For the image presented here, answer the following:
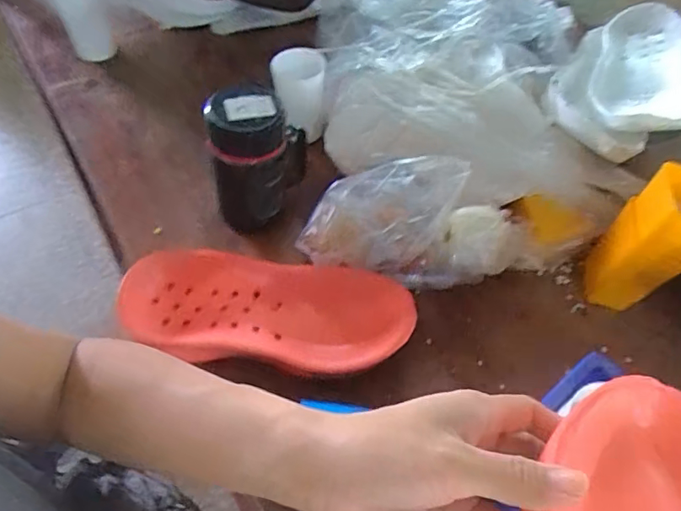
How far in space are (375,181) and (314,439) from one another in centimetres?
35.2

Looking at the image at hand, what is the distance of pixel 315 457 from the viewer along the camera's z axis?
24.0 cm

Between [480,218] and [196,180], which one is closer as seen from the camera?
[480,218]

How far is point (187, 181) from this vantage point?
0.653 metres

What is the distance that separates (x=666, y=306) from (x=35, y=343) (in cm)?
62.9

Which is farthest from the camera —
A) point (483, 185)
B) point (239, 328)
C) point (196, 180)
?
point (196, 180)

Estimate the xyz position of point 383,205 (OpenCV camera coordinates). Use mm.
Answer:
(46, -53, 552)

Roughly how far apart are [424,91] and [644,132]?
0.815 feet

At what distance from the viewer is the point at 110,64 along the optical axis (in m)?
0.827

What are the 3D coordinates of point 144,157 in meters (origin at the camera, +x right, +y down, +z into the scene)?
(-0.252, -0.126, 0.668)

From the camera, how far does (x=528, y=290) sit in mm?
582

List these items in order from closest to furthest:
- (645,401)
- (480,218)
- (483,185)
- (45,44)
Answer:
(645,401) → (480,218) → (483,185) → (45,44)

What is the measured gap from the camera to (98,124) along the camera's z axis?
0.729m

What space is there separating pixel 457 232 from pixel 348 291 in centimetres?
13.2

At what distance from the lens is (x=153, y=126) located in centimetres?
72.1

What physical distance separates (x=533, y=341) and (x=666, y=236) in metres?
0.166

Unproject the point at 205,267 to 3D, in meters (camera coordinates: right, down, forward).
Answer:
(-0.131, 0.012, 0.505)

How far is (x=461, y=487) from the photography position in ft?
0.725

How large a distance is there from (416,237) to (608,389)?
30.3 centimetres

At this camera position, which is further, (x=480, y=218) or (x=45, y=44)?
(x=45, y=44)

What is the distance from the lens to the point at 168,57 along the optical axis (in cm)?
83.9

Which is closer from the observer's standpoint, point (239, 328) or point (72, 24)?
point (239, 328)

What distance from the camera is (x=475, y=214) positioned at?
1.781 ft
